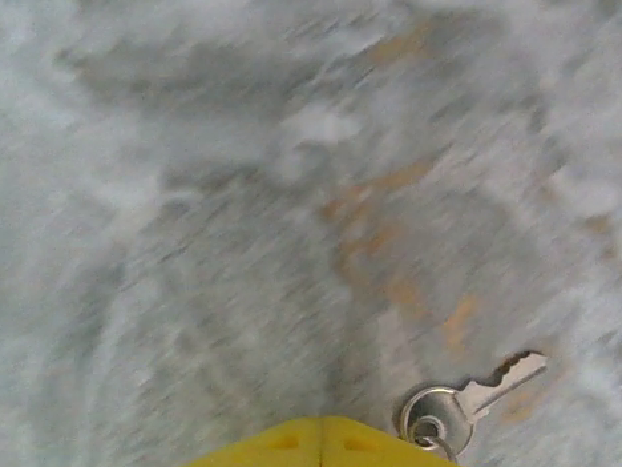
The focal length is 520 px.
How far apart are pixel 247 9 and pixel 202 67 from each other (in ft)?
0.036

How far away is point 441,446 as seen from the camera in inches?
3.85

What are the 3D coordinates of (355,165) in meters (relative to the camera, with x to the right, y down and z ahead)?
(0.007, -0.011, 0.086)

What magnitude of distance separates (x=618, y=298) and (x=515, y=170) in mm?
34

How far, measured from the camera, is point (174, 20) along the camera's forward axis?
7.8 cm

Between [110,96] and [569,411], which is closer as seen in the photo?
[110,96]

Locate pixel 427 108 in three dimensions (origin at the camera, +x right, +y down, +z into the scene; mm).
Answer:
(19, -20, 86)

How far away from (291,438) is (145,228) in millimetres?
40

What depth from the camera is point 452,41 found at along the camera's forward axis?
8.4 centimetres

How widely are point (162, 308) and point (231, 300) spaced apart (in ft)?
0.037

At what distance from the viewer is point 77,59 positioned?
7.7cm

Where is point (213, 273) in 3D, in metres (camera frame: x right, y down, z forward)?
(-0.016, 0.007, 0.086)

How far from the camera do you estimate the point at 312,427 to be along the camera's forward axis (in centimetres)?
8.3

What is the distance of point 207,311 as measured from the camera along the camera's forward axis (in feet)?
0.285

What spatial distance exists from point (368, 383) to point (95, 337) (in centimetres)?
4.8

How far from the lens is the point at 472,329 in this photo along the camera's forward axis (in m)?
0.094

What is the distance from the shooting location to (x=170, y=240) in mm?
84

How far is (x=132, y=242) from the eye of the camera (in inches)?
3.27
